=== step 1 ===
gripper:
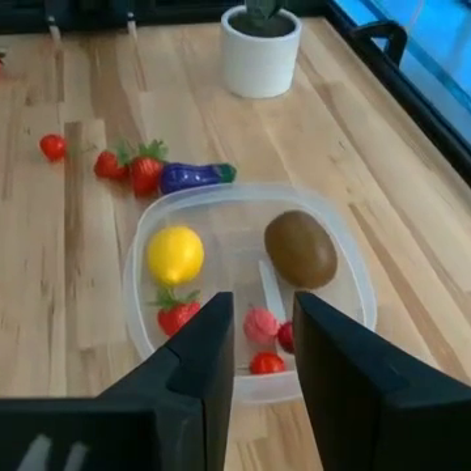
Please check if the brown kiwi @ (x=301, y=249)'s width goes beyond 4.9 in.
No
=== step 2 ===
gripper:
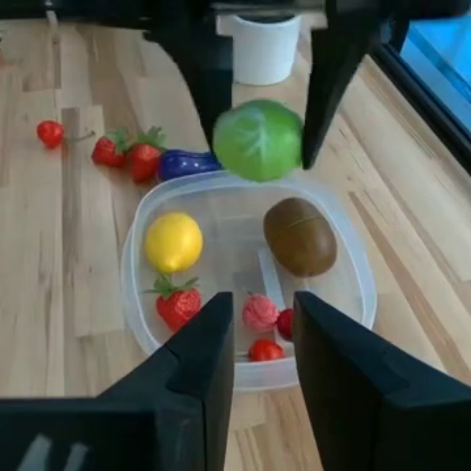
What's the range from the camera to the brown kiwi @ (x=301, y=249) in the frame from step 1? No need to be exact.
13 in
